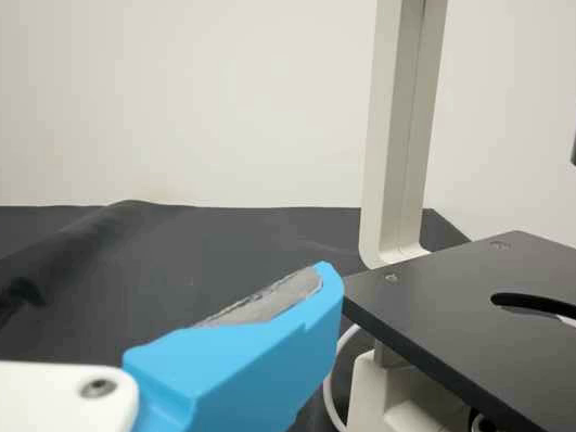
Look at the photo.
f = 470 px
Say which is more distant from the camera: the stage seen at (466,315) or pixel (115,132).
Pixel (115,132)

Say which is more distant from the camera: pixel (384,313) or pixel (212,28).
Pixel (212,28)

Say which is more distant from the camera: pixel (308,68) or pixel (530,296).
Pixel (308,68)

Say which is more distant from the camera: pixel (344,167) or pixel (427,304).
Pixel (344,167)

